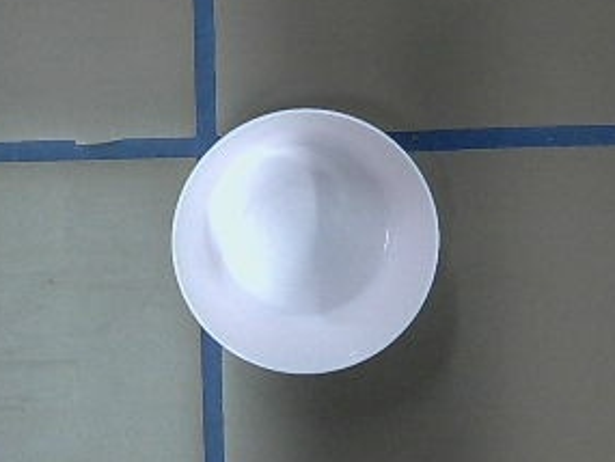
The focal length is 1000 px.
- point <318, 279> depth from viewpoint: 19.4in
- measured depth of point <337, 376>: 19.7in
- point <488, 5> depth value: 18.9in
